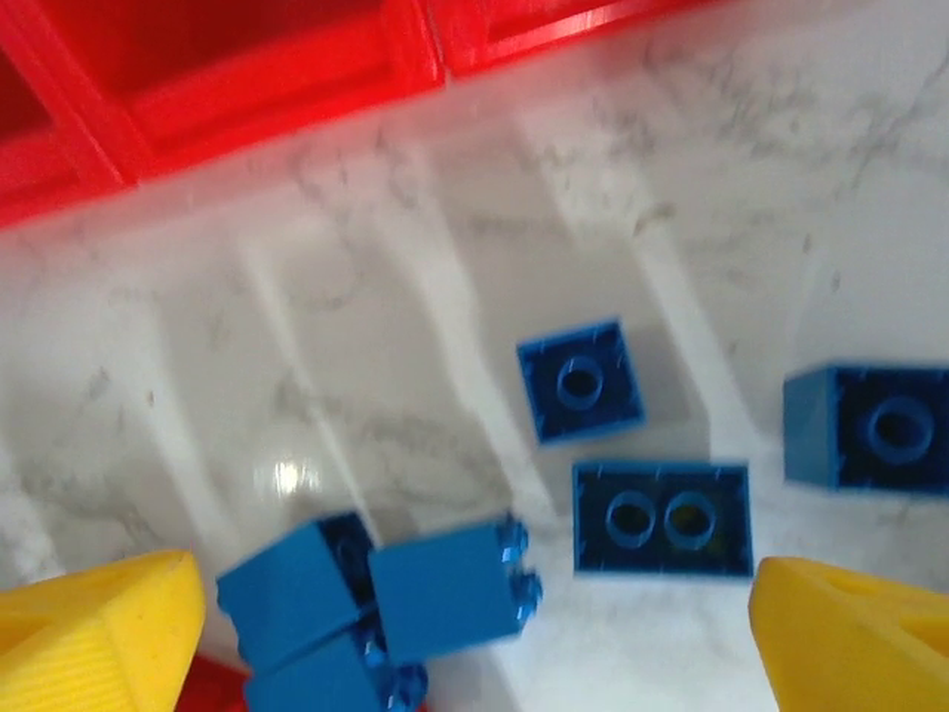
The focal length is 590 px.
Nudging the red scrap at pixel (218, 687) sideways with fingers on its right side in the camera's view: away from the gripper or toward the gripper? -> away from the gripper
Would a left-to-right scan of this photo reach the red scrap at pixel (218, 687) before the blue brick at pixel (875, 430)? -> yes
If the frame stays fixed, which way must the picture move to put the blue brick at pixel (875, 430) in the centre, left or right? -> left
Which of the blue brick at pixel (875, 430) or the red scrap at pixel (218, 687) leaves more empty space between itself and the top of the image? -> the red scrap
